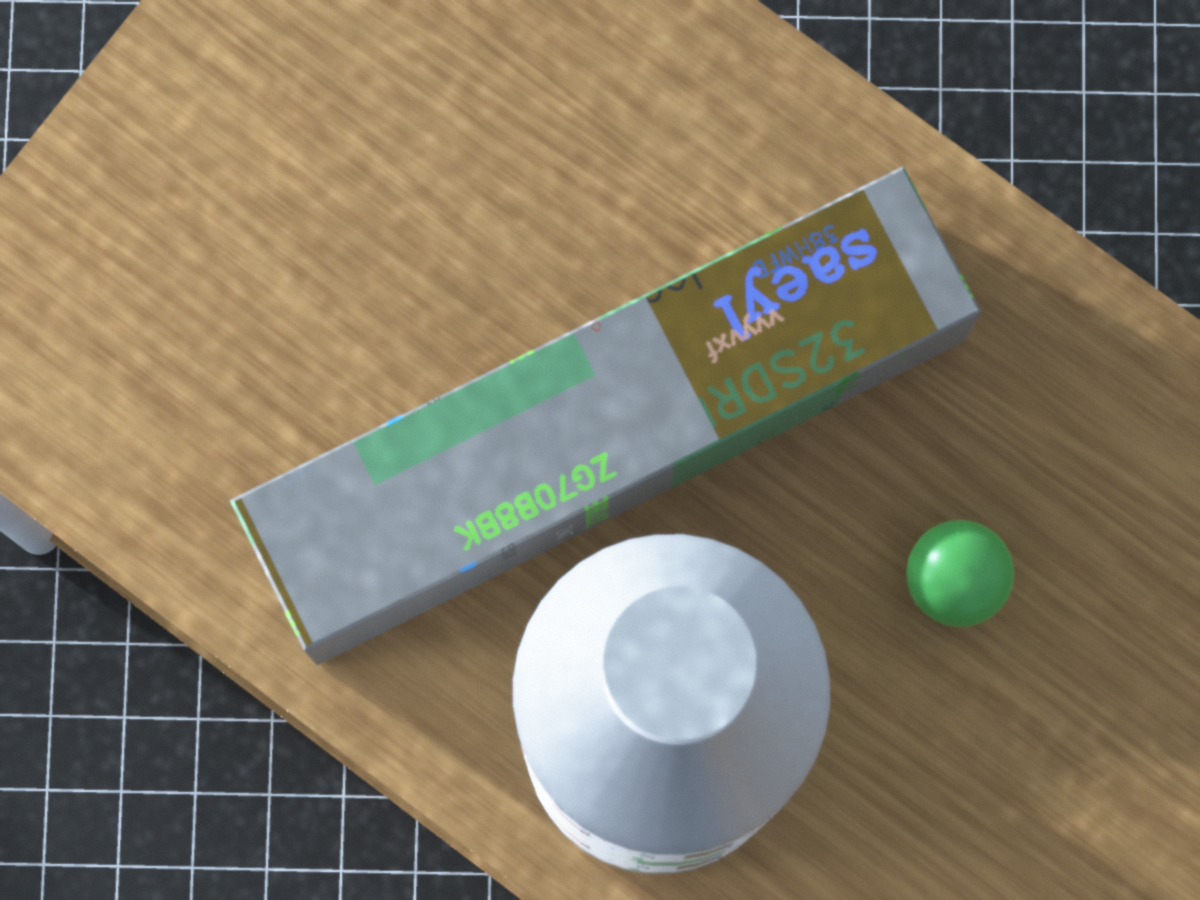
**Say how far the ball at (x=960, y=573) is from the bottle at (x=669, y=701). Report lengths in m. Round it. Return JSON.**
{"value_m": 0.21}

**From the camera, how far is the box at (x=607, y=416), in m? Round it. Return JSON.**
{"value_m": 0.84}

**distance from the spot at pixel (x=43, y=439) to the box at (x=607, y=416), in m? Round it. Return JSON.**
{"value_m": 0.15}

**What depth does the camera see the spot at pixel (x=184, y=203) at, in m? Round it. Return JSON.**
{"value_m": 0.89}

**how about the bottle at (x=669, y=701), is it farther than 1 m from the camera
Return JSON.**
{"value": false}

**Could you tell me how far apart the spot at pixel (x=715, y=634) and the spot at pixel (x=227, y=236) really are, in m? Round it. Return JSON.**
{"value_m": 0.28}

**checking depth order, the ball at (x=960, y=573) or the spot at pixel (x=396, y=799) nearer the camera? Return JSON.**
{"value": "ball at (x=960, y=573)"}

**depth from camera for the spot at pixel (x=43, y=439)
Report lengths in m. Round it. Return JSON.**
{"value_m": 0.88}

